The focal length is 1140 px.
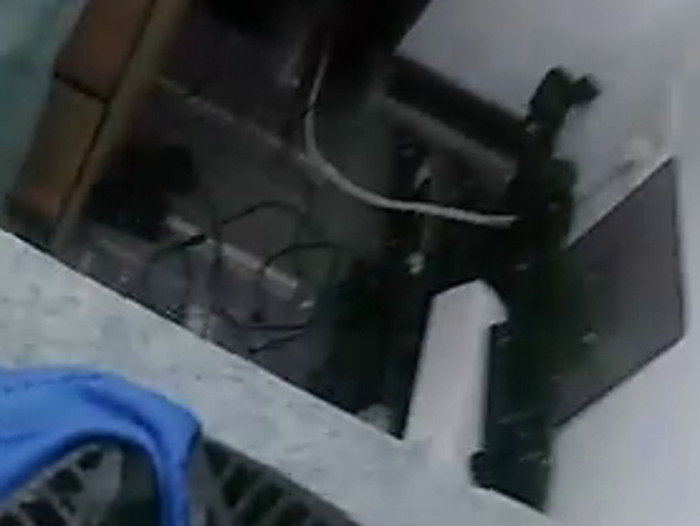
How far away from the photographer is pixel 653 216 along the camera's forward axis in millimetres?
1369

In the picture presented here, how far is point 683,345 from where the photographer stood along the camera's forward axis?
1.18m

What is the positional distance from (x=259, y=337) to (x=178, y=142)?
0.32 meters

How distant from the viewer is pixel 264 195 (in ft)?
5.21

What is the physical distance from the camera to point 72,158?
1.30 metres

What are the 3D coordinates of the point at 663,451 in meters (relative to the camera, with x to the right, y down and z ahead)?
(0.294, 0.179, 1.117)

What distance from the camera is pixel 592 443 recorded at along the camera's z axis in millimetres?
1237

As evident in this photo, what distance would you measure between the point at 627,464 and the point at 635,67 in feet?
2.03

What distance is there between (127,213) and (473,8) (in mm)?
622

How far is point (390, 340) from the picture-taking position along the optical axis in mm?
1468

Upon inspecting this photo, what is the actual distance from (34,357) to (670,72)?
1.24m

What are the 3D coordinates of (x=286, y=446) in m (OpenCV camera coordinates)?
(-0.023, 0.067, 0.418)

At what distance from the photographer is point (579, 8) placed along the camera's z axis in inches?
63.54

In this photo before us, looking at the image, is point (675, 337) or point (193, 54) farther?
point (193, 54)

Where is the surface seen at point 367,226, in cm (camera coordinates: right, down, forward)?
(2.5, -5.2, 164.9)

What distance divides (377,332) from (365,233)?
194 mm

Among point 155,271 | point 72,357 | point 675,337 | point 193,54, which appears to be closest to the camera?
point 72,357

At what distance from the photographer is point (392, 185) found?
1719mm

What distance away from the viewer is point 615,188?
1501mm

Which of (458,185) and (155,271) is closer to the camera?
(155,271)

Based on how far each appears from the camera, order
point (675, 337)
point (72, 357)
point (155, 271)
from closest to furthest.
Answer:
point (72, 357), point (675, 337), point (155, 271)

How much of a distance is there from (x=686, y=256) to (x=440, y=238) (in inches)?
15.83
